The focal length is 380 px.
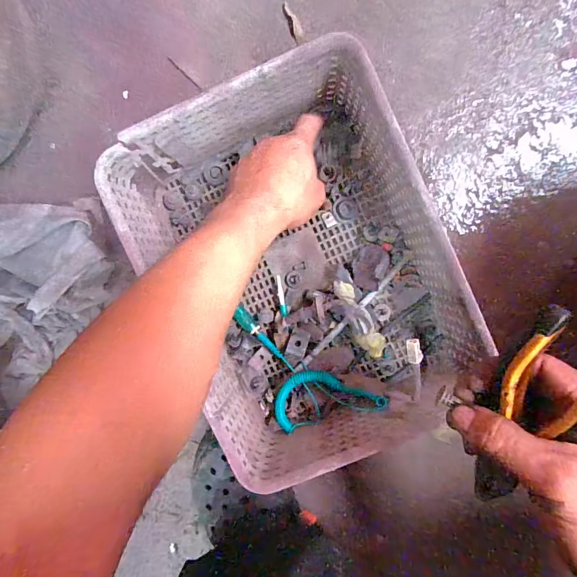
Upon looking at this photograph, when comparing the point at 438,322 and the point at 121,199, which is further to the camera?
the point at 438,322

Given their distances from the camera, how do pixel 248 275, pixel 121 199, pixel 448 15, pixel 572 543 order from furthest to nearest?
pixel 448 15 > pixel 121 199 > pixel 248 275 > pixel 572 543

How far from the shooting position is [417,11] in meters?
0.412

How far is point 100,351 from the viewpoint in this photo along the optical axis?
0.663 feet

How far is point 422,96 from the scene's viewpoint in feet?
1.361

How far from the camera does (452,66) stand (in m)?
0.408

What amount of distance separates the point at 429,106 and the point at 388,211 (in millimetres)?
122

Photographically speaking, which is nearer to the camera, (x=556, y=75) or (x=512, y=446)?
(x=512, y=446)

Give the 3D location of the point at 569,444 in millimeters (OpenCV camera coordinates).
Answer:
(143, 79, 191)

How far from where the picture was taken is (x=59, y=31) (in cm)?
44.4

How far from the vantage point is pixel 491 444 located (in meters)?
0.203

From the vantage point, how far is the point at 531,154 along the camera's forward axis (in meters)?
0.399

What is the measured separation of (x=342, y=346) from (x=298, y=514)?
187mm

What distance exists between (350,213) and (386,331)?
14.1cm

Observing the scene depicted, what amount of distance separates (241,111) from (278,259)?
15.7cm

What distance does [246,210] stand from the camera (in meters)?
0.278

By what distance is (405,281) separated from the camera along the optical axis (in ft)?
1.379

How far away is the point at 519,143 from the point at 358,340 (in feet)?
0.887

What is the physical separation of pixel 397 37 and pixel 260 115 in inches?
7.15

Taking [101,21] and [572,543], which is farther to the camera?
[101,21]

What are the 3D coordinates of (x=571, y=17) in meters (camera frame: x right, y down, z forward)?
(0.288, -0.276, 0.383)

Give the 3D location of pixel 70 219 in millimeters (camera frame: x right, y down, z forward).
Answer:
(-267, -85, 460)

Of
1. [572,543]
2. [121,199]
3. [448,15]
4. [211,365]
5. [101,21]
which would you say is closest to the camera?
[572,543]
